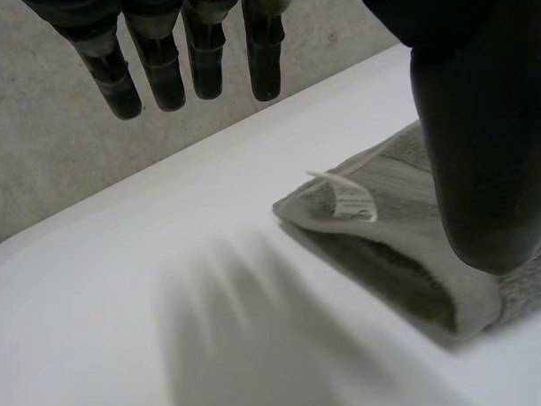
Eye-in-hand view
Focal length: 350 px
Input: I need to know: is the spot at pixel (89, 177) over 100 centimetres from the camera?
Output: no
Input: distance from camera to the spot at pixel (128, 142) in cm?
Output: 64.7 centimetres
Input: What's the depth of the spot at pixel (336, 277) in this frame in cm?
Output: 25.8 centimetres
